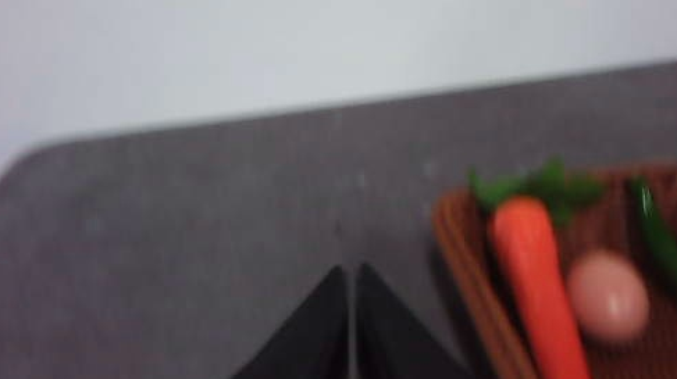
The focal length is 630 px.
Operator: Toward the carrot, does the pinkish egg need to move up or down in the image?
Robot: up
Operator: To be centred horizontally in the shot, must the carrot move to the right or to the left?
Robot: left
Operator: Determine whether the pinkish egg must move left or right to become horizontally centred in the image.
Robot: left
